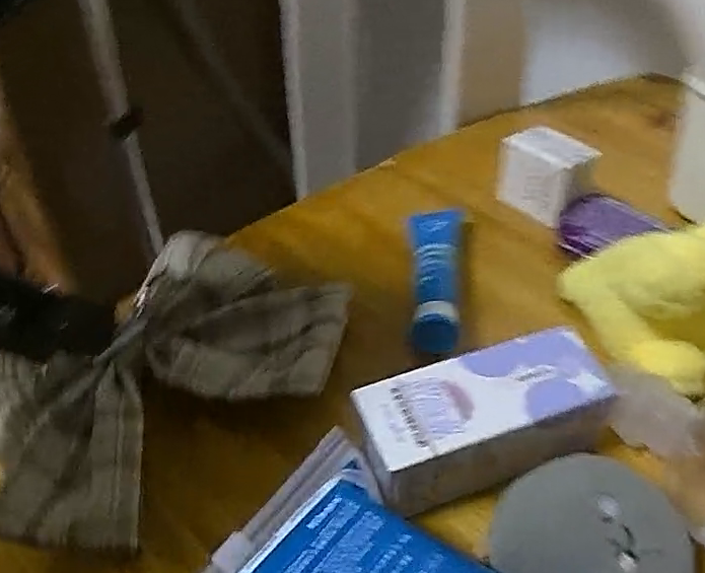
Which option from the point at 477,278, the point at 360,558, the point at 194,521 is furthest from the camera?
the point at 477,278

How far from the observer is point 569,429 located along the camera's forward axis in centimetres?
18.6

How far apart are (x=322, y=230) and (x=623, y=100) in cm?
26.2

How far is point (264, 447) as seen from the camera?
0.714 feet

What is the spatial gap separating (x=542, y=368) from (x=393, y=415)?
0.165 feet

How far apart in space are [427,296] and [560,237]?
79 millimetres

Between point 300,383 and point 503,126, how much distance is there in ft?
0.79

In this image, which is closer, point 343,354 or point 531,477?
point 531,477

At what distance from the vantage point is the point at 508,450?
0.599 ft

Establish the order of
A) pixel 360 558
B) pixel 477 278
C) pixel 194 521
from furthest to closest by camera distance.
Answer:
pixel 477 278
pixel 194 521
pixel 360 558

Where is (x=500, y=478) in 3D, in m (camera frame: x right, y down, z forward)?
(0.047, 0.061, 0.189)

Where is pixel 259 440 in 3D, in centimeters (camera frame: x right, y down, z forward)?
(-3.4, 5.4, 22.0)

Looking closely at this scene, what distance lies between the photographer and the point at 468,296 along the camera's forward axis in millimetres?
265

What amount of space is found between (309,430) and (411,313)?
2.71 inches

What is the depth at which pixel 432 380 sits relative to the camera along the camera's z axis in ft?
0.63

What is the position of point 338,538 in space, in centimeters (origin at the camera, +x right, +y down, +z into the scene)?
(-0.5, 6.6, 15.7)

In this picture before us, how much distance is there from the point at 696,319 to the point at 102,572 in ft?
0.76

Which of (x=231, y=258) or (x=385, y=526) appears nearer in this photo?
(x=385, y=526)

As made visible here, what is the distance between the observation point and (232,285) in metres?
0.25

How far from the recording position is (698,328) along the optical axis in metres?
0.21

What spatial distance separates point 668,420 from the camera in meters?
0.19

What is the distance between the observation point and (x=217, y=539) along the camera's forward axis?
0.19m
